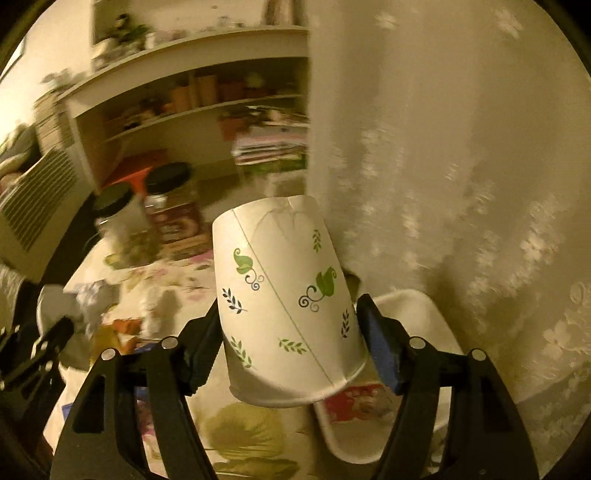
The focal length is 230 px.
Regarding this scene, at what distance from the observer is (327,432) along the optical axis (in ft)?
0.629

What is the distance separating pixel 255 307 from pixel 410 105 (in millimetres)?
329

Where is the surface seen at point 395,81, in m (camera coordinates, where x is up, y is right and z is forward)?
(0.261, 0.163, 0.276)

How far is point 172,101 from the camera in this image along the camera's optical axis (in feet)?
2.616

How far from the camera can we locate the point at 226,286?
3.76 inches

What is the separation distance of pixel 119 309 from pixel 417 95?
60.1 centimetres

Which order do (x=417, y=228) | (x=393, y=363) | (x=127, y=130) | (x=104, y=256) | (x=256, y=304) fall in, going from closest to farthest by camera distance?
(x=393, y=363), (x=256, y=304), (x=417, y=228), (x=104, y=256), (x=127, y=130)

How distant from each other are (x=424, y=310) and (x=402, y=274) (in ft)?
0.243

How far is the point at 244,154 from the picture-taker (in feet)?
2.734

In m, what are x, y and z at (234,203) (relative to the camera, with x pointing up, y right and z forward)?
(0.179, -0.291, 1.044)

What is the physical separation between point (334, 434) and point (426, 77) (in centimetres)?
45.6

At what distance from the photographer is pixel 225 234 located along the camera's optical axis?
0.327 ft

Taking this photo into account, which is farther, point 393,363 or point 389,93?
point 389,93

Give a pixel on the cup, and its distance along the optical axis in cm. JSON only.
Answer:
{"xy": [283, 308], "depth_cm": 8.6}

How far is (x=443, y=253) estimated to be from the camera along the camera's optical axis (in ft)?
0.902

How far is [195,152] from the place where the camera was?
1.092 meters

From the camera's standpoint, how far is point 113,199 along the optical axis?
1.003 feet

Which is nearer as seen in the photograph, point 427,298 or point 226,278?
point 226,278
